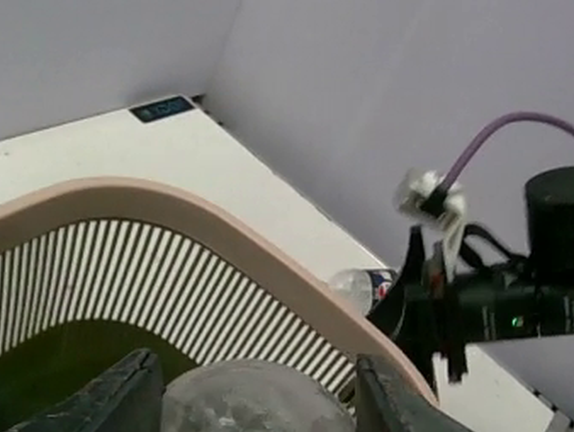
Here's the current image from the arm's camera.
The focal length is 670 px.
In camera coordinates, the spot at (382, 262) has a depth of 0.93 meters.
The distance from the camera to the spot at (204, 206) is 0.37 meters.
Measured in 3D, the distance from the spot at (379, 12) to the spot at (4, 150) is 0.49 meters.
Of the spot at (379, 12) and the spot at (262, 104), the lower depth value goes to the spot at (379, 12).
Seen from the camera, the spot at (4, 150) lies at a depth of 0.78 meters.
